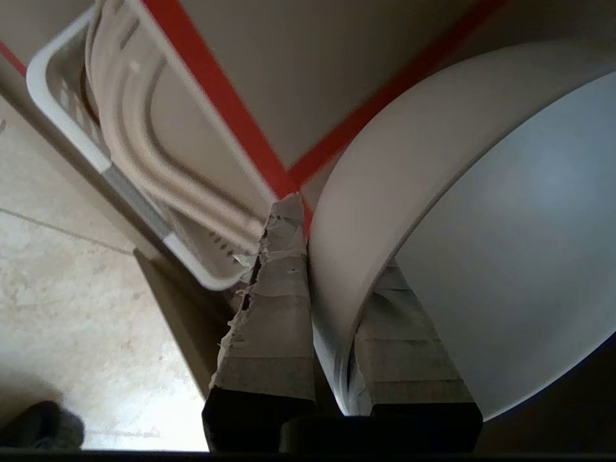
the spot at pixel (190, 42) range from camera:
124 millimetres
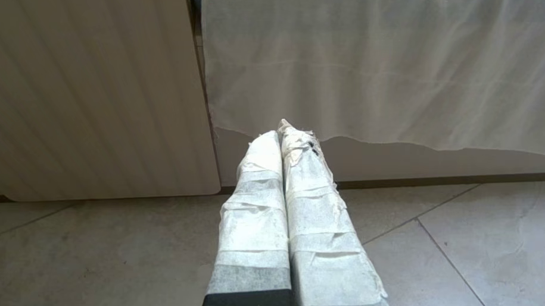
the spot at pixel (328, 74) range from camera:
484 millimetres
